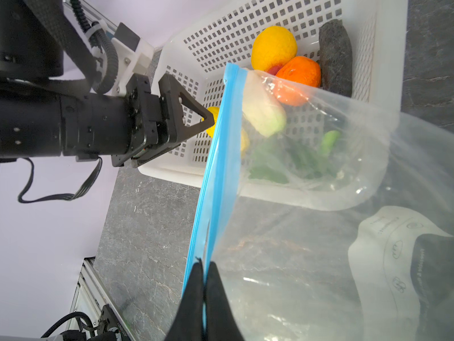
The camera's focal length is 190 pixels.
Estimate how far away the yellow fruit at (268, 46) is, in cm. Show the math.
True size ≈ 5.6 cm
Edges: (258, 35), (284, 64)
Size in pixels = √((284 − 258)² + (64 − 35)²) = 39 px
Distance from the camera = focal length × true size ÷ size in pixels = 190 × 5.6 ÷ 39 = 27.3 cm
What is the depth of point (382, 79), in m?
0.145
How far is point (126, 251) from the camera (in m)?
0.509
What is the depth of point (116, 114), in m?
0.174
